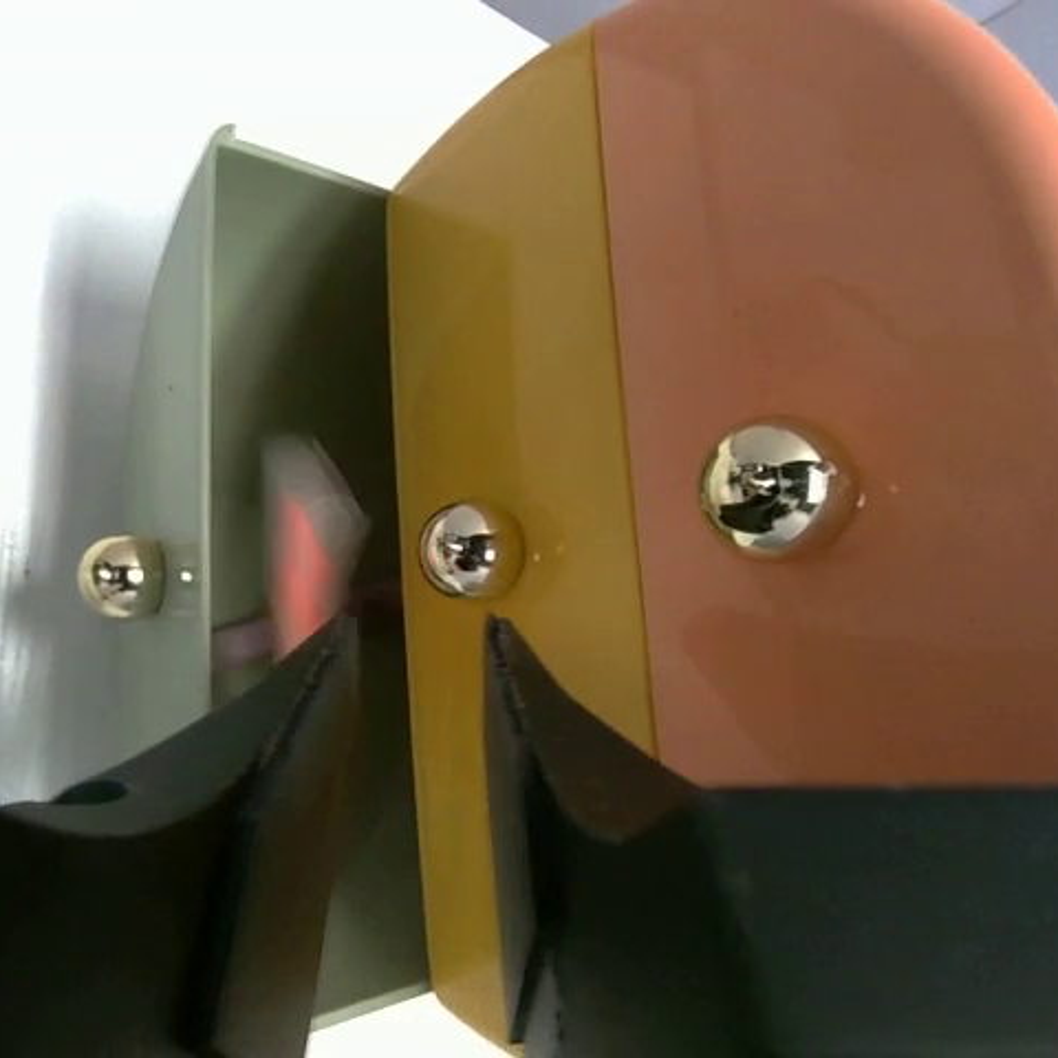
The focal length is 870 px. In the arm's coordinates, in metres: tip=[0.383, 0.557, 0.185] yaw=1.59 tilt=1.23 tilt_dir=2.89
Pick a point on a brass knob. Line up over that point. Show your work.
Brass knob: at (124, 567)
Where the gripper would land: (136, 690)
Offset right in the picture ≈ -0.025 m
Offset up in the picture ≈ 0.025 m
Picture right, in the arm's axes = (cos(yaw), sin(yaw)) = (cos(1.59), sin(1.59)) = (-0.019, 1.000)
Picture up, in the arm's axes = (-sin(yaw), cos(yaw)) = (-1.000, -0.019)
Move = offset right · picture right + offset up · picture up = -0.025 · (-0.019, 1.000) + 0.025 · (-1.000, -0.019) = (-0.025, -0.025) m
Target = tip + move = (0.383, 0.557) + (-0.025, -0.025) = (0.358, 0.532) m
Length of the move = √((-0.025)² + (-0.025)²) = 0.035 m
Lined up before the move (within 0.02 m)? 0.035 ≥ 0.02, so no
